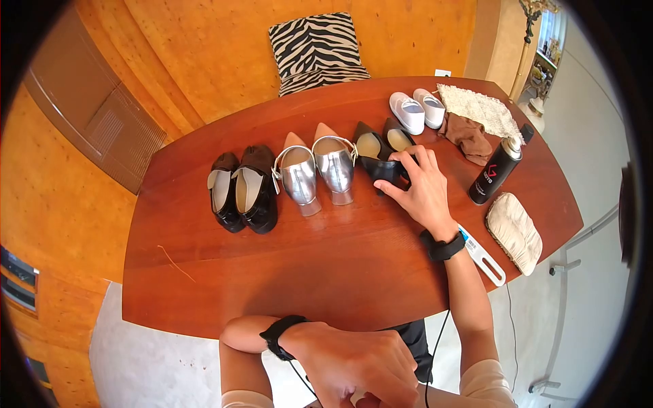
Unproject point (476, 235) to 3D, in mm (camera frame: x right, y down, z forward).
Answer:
(347, 45, 351)

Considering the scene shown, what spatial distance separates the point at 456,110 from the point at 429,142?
200mm

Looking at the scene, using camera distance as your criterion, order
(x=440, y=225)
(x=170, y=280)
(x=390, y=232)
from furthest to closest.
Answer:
(x=170, y=280), (x=390, y=232), (x=440, y=225)

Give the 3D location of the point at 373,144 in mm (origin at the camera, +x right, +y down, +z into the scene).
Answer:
(140, -168, 470)

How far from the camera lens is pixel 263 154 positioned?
51.0 centimetres

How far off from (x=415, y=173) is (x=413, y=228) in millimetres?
141

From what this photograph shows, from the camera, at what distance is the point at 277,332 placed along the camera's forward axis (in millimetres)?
203

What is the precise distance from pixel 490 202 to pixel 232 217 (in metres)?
0.60

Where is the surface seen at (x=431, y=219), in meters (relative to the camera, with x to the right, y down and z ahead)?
(0.181, 0.007, 0.291)

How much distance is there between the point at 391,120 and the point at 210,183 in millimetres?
490

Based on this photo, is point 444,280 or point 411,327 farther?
point 411,327

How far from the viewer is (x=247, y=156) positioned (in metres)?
0.51

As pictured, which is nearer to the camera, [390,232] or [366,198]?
[390,232]

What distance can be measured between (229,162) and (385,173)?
41.0 cm

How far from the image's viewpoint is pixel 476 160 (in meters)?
0.41

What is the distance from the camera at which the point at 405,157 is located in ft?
1.00

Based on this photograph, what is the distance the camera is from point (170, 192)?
59.7 centimetres

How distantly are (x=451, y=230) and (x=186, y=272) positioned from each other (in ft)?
1.92

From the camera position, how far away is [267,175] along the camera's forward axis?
17.98 inches

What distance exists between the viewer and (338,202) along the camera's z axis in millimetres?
451

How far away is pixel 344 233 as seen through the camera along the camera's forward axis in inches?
16.51

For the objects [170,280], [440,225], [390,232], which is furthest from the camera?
[170,280]

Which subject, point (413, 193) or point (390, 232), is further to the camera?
point (390, 232)
